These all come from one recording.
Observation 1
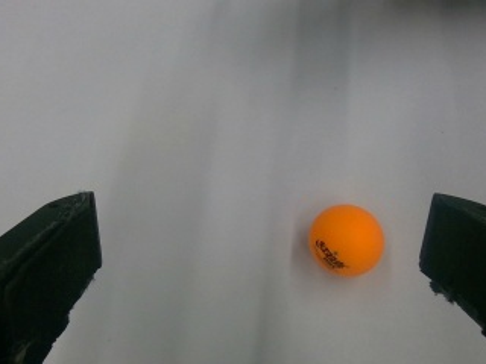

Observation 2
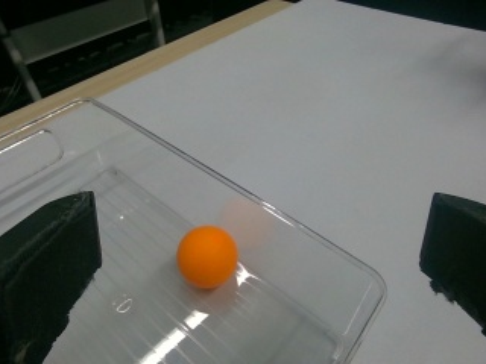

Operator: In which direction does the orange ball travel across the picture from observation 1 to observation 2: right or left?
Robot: left
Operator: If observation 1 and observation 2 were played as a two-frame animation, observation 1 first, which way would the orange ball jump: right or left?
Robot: left
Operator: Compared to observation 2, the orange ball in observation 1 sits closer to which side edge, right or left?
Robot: right
